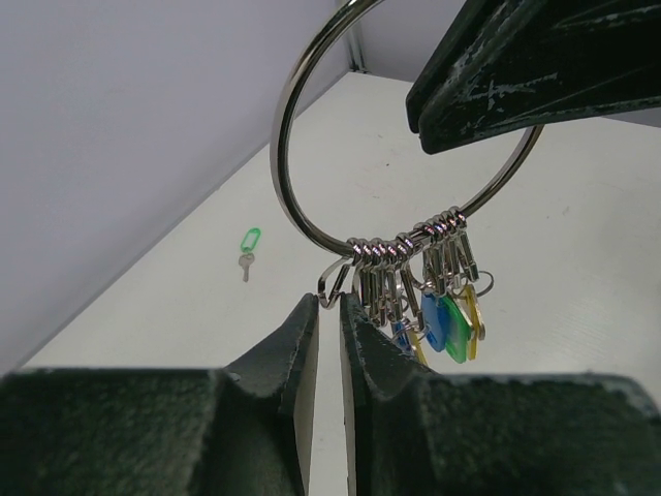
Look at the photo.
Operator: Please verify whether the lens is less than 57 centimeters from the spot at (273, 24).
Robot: No
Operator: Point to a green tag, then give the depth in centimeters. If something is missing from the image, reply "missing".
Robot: (246, 248), 64 centimeters
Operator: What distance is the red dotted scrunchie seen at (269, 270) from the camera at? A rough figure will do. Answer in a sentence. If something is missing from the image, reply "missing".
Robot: missing
